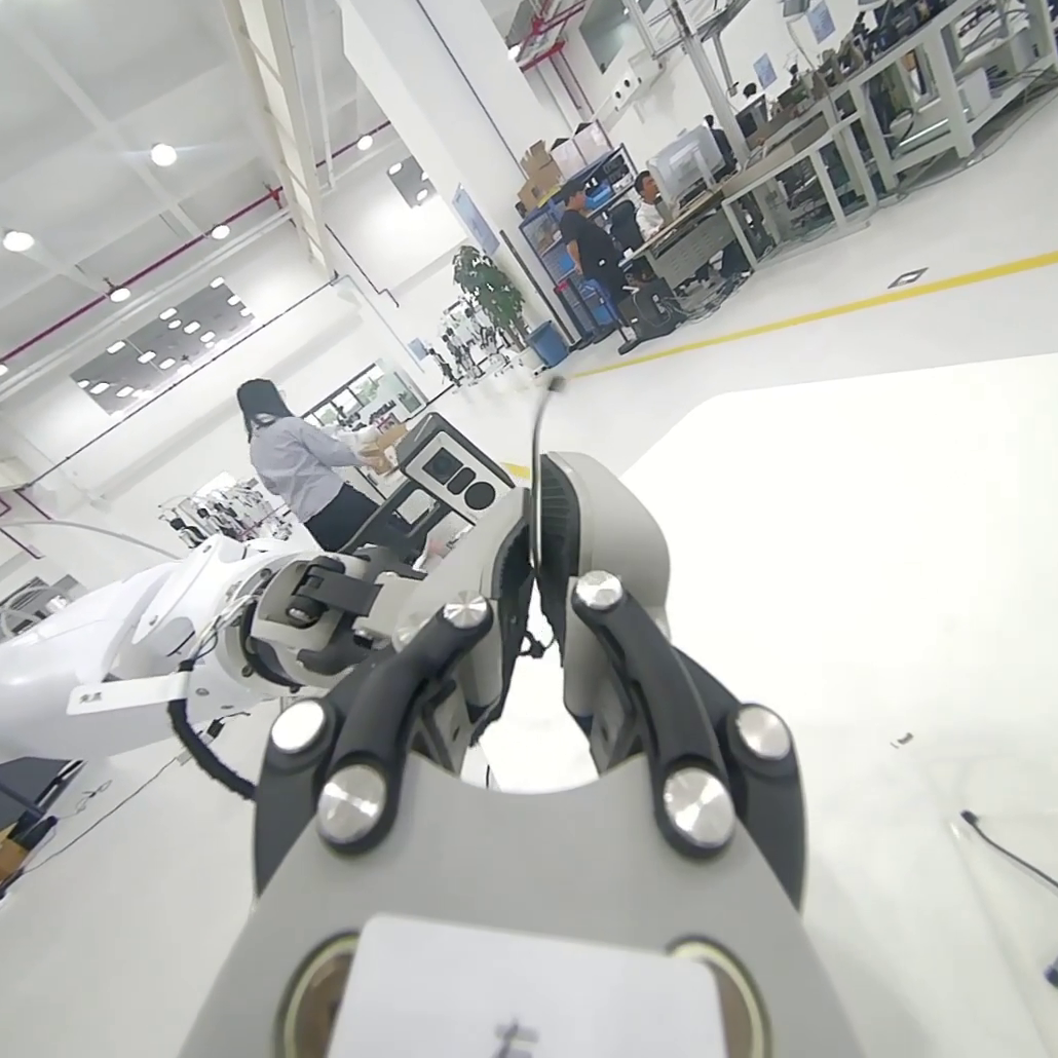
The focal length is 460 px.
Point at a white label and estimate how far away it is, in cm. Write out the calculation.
Pixel: (426, 988)
Edge pixels: (347, 986), (715, 986)
Size in pixels = 715 - 347 = 368 px
Real size ≈ 3.6 cm
Distance from the camera = focal length × real size / size in pixels = 460 × 3.6 / 368 = 4.5 cm
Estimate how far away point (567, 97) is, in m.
5.77
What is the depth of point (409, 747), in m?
0.07
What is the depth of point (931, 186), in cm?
274.3
